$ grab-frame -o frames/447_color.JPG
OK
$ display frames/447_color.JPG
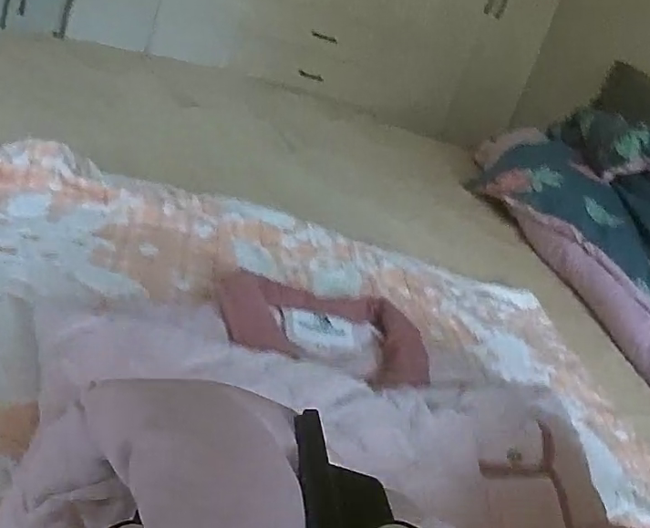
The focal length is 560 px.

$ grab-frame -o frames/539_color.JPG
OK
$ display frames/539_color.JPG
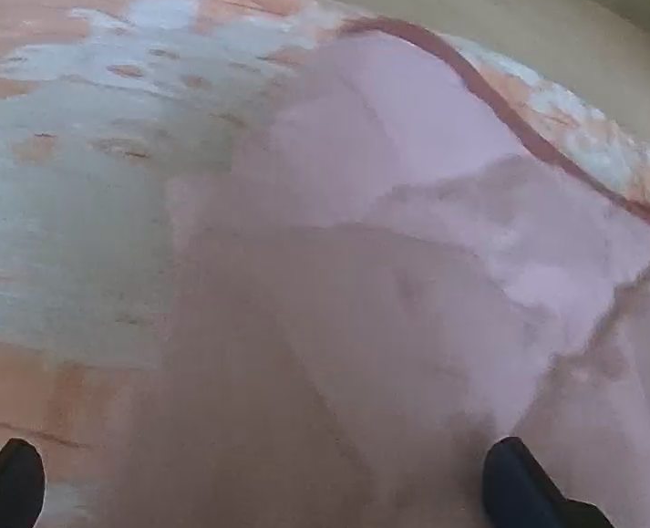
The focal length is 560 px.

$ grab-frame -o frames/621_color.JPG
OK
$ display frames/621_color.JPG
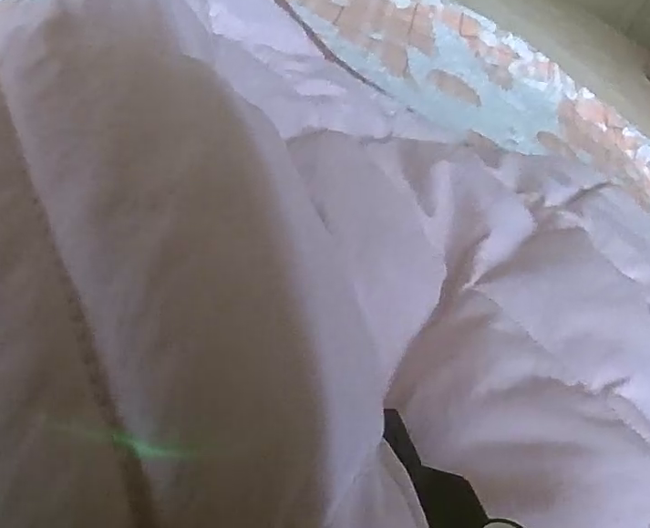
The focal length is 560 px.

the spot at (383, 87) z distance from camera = 0.45 m.
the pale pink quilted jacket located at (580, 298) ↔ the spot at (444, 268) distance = 0.05 m.
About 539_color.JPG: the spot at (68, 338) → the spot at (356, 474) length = 0.13 m.
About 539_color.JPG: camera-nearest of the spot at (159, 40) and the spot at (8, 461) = The spot at (8, 461).
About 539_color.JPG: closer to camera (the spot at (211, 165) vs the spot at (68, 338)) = The spot at (68, 338).
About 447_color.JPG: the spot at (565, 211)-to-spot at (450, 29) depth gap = 1.46 m.
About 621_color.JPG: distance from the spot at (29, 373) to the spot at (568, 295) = 0.14 m.
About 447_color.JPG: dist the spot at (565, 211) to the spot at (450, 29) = 1.82 m.
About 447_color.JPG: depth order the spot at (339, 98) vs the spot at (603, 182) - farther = The spot at (339, 98).
